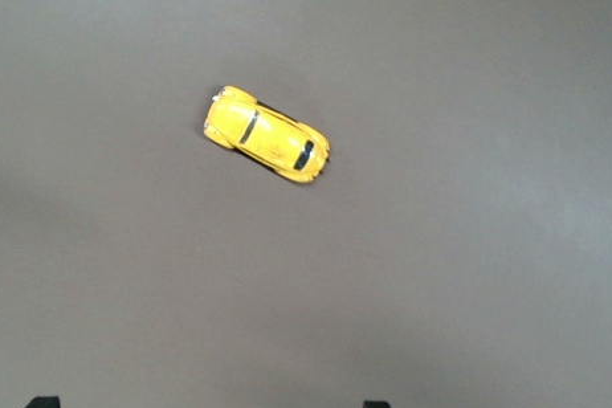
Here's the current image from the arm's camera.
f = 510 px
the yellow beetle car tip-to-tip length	0.10 metres
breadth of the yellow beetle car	0.04 metres
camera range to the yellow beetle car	0.41 metres
